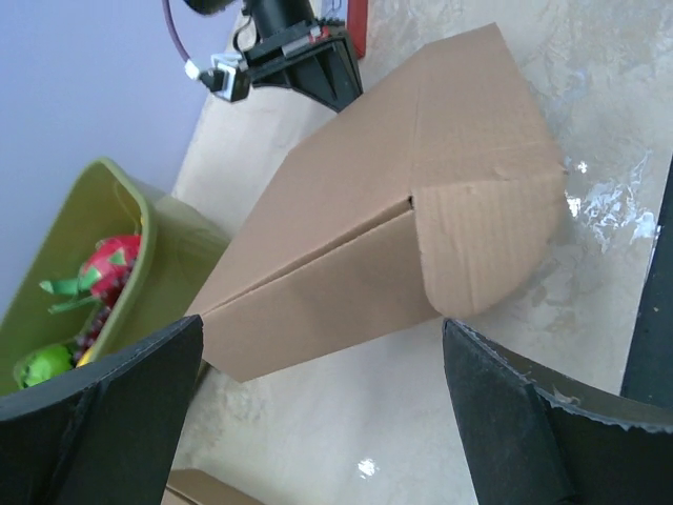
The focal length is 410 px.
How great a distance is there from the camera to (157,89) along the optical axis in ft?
2.268

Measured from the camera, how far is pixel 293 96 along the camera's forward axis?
0.598m

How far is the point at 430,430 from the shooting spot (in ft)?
1.166

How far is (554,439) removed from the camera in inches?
2.80

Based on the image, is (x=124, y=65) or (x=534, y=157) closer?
(x=534, y=157)

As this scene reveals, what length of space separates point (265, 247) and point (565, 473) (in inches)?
8.04

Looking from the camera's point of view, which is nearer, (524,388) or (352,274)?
(524,388)

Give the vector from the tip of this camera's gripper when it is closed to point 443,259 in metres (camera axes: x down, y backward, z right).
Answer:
(-0.023, -0.011, 0.047)

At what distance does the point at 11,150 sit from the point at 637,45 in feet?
2.435

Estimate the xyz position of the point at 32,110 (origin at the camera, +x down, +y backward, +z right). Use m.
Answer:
(-0.204, -0.571, -0.438)

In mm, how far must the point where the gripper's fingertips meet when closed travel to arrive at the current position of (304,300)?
67

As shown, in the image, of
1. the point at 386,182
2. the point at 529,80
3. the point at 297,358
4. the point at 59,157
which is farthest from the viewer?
the point at 59,157

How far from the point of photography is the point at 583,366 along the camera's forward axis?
303mm

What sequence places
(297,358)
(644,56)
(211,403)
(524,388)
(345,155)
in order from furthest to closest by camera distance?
1. (211,403)
2. (644,56)
3. (345,155)
4. (297,358)
5. (524,388)

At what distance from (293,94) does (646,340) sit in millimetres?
517

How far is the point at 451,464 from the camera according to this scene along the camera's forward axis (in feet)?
1.107

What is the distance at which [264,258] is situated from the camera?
0.238 meters

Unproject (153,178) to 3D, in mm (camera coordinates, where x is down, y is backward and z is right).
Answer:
(-135, -711, -332)

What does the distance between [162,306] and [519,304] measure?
0.348 m

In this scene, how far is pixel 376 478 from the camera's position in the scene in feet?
1.218

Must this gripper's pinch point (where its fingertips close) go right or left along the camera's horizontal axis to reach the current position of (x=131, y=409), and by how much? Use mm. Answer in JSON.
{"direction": "left", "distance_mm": 42}

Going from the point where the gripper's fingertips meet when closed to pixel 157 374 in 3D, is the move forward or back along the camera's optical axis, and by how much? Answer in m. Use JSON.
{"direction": "back", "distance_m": 0.039}

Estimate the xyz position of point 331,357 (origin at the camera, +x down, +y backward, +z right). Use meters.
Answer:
(0.108, -0.436, -0.012)

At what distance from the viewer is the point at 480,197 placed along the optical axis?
155mm

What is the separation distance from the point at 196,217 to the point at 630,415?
0.553m

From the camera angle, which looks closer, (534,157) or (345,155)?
(534,157)
